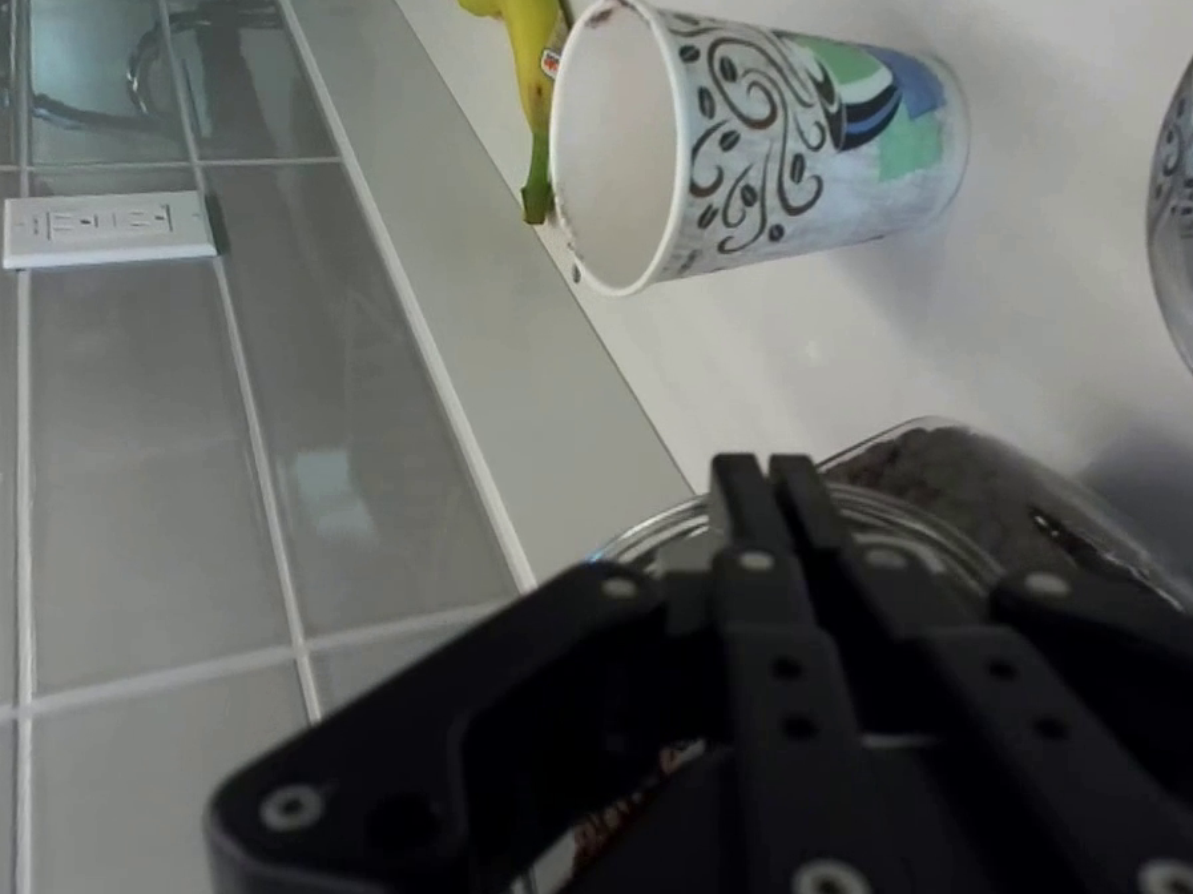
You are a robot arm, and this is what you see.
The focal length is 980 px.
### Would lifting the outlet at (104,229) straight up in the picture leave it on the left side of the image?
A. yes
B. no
A

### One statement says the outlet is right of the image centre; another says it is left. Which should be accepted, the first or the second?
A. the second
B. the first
A

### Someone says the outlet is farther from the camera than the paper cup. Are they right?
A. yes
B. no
A

